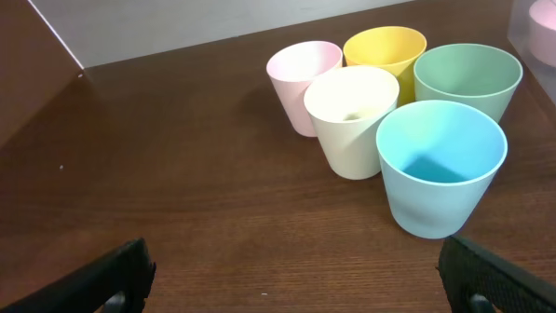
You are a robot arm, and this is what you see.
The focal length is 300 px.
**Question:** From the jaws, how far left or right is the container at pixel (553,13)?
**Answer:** 0.246 meters right

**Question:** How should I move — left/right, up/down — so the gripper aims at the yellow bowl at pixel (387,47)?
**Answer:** 0.094 meters right, then 0.024 meters up

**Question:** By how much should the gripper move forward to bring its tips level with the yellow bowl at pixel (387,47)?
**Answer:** Approx. 0.264 meters

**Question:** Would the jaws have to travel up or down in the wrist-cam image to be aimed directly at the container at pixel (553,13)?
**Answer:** Up

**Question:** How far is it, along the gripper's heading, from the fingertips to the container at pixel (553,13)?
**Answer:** Approx. 0.247 meters

